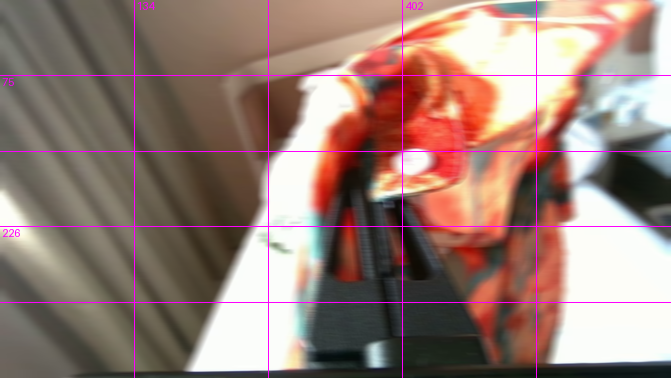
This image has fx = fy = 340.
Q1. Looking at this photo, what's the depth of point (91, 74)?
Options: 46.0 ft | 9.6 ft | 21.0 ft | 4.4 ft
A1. 4.4 ft

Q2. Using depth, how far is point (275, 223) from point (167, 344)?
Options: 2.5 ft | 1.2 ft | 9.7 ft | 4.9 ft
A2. 2.5 ft

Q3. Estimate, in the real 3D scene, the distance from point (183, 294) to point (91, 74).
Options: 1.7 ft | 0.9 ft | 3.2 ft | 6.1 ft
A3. 3.2 ft

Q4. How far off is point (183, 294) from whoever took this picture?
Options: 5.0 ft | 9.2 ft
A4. 5.0 ft

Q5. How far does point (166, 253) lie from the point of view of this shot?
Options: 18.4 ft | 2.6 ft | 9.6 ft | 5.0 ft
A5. 5.0 ft

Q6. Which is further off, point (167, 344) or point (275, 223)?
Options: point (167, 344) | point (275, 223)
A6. point (167, 344)

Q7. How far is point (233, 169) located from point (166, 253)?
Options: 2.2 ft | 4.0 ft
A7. 2.2 ft

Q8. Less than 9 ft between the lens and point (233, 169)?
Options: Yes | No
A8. Yes

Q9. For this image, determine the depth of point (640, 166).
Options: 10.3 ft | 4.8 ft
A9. 4.8 ft

